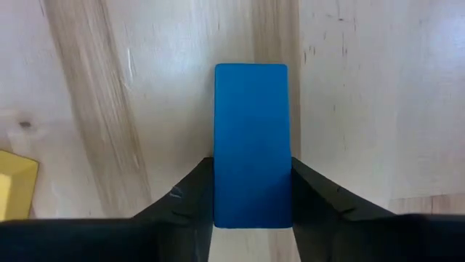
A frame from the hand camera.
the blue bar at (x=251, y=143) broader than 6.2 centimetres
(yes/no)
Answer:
No.
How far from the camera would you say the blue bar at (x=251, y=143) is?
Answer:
It's about 9.1 centimetres away.
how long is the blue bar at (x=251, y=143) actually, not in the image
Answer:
Roughly 6.2 centimetres.
